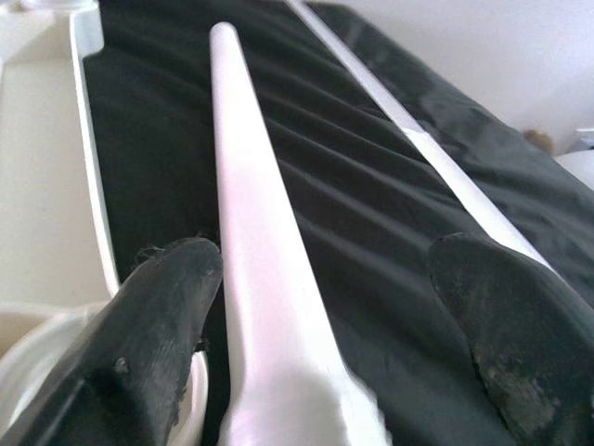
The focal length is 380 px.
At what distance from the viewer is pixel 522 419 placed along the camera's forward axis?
0.222 ft

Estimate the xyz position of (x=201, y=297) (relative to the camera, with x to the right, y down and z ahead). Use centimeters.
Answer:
(-2.2, 1.9, 8.8)

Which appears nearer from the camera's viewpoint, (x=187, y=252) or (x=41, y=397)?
(x=41, y=397)

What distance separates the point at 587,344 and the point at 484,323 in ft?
0.066

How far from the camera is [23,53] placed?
33.9 centimetres

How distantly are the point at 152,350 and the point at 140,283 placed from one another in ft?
0.047

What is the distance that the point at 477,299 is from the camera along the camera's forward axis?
0.265 feet

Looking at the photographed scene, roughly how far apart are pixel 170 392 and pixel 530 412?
0.065m

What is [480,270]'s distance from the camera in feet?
0.269

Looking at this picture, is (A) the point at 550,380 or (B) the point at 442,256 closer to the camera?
(A) the point at 550,380

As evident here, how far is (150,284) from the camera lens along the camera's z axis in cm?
7.2

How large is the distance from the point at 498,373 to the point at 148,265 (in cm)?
7.4

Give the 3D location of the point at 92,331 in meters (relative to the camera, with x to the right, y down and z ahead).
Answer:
(-0.034, 0.019, 0.062)

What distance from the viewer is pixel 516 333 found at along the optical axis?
6.9 centimetres

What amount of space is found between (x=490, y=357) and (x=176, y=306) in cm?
6.3

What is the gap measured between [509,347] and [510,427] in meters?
0.017

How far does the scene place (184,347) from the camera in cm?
7.6

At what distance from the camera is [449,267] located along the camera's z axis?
9.4 centimetres

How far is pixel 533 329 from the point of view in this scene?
2.58 inches

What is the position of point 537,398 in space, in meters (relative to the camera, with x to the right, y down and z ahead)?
(0.042, 0.031, 0.065)
